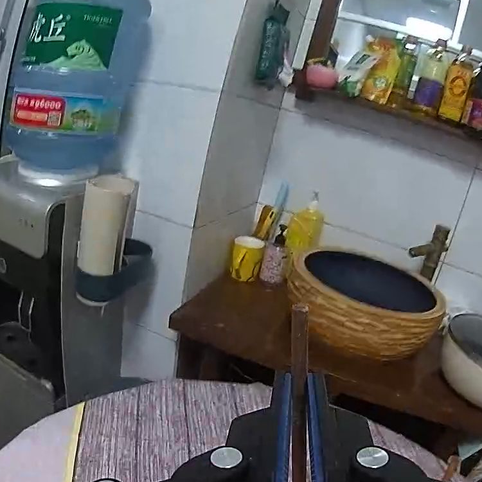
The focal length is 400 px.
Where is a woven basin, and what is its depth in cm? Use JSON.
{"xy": [360, 324], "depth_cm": 77.8}
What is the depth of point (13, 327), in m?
0.814
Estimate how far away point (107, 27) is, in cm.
54.8
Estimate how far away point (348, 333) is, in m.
0.797
